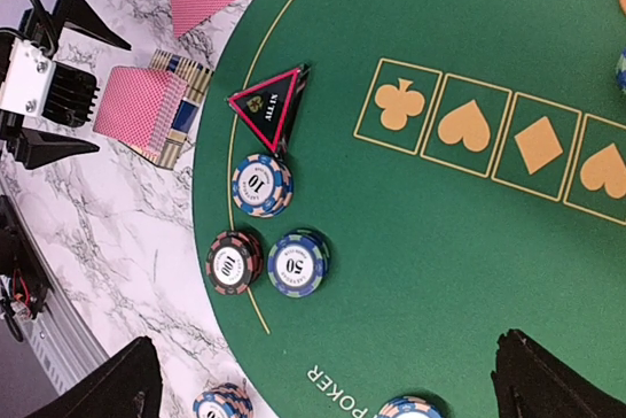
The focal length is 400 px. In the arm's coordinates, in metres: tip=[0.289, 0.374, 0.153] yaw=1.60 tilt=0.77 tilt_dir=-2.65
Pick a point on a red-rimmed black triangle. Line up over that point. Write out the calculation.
Red-rimmed black triangle: at (267, 106)
Where the gripper would land: (421, 297)
Gap right in the picture: about -0.097 m
Gap up in the picture: about 0.128 m
Picture right, in the arm's axes = (cos(yaw), sin(yaw)) = (cos(1.60), sin(1.60)) = (-0.029, 1.000)
Picture up, in the arm's axes = (-sin(yaw), cos(yaw)) = (-1.000, -0.029)
Move = gap right * picture right + gap up * picture up = -0.097 * (-0.029, 1.000) + 0.128 * (-1.000, -0.029) = (-0.125, -0.101) m
Target = tip + move = (0.289, 0.374) + (-0.125, -0.101) = (0.164, 0.273) m
Length of the move = sqrt((-0.125)^2 + (-0.101)^2) = 0.161 m
Lined up already (within 0.02 m)? 0.161 >= 0.02, so no
